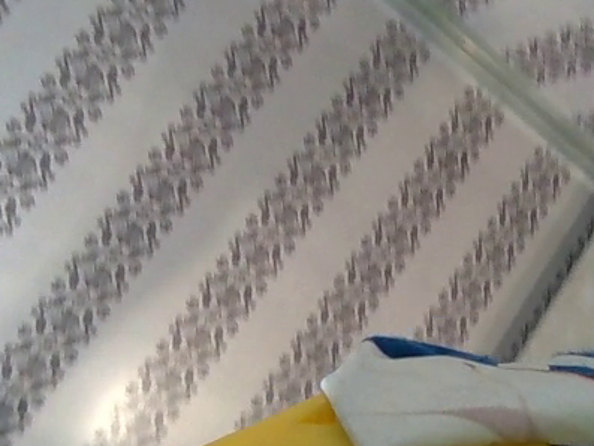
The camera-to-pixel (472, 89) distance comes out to 74.9 cm.
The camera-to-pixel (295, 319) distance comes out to 74.2 cm.
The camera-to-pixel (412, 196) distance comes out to 75.2 cm.
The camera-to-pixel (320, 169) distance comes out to 72.6 cm.
